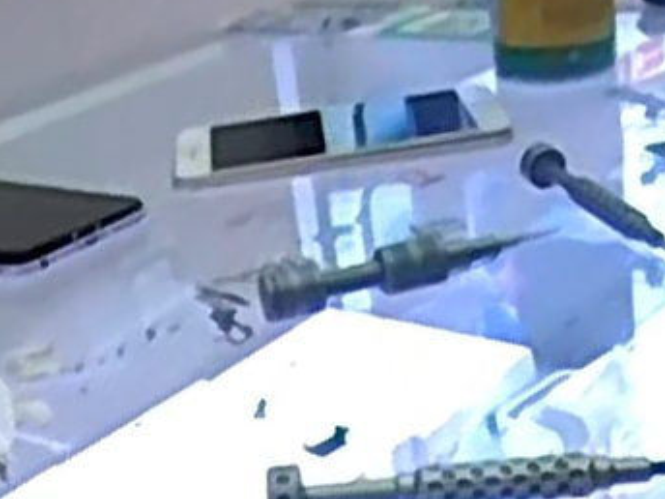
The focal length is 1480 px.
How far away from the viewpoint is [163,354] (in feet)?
1.695

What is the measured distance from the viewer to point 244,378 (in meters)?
1.012

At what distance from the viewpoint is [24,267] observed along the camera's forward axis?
0.589m

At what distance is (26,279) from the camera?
23.02 inches

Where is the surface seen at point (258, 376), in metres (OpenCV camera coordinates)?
(-0.051, 0.086, 1.009)

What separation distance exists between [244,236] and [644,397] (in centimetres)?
23.6

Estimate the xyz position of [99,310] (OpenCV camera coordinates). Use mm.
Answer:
(-88, 23, 561)

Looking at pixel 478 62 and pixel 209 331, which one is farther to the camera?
pixel 478 62

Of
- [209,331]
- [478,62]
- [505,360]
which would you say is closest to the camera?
[209,331]

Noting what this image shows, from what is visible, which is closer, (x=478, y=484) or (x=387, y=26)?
(x=478, y=484)

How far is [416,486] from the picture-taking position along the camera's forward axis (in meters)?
0.378

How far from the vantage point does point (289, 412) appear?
3.347 feet

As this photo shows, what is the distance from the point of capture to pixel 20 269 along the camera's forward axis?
0.589 m

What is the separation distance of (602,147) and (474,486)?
418 mm

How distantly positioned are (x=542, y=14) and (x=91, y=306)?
0.299 metres

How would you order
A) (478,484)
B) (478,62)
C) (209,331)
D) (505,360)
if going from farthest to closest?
(505,360) → (478,62) → (209,331) → (478,484)

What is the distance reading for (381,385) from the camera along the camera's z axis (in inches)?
39.55

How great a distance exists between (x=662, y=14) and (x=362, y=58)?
0.606 ft

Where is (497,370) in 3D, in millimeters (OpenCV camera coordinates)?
(111, 81, 990)

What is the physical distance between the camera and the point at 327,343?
1.002 m

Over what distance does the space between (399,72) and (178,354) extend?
419mm

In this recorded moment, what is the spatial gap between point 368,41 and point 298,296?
42.8 centimetres

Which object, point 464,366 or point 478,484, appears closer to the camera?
point 478,484
